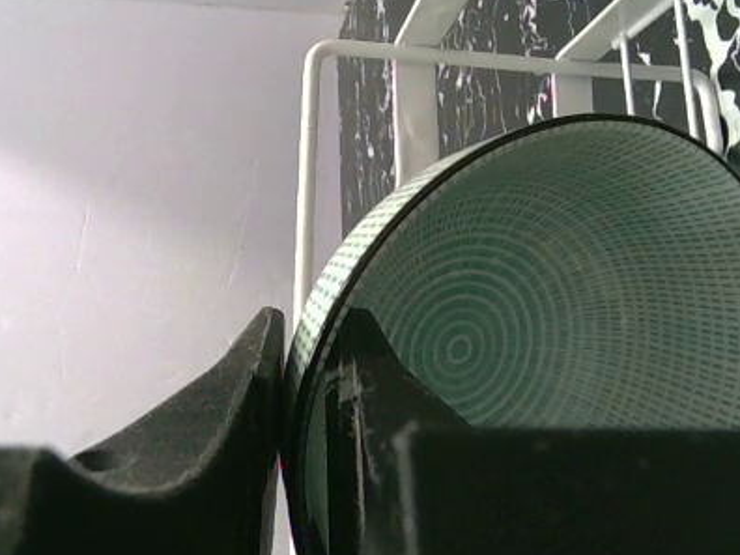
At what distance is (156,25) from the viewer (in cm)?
94.7

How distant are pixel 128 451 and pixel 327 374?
5.9 cm

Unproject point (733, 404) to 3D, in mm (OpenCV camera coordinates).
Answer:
(81, 28, 166)

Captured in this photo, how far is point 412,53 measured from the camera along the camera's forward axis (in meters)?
0.225

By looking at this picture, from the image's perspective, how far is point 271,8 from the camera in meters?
0.974

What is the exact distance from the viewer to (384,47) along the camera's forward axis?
22.4cm

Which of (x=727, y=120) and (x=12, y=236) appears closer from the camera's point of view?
(x=727, y=120)

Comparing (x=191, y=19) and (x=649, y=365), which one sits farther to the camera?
(x=191, y=19)

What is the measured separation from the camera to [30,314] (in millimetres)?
875

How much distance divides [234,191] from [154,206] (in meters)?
0.103

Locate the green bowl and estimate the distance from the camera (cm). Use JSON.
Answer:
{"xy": [578, 286], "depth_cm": 17.7}

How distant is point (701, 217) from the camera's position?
0.160 m

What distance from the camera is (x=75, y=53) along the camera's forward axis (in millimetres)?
922

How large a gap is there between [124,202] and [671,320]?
83.9cm

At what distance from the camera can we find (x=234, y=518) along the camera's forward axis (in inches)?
3.02

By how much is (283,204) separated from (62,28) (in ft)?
1.197

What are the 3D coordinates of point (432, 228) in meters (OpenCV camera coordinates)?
(0.013, -0.011, 0.158)

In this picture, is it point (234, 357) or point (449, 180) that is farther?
point (449, 180)
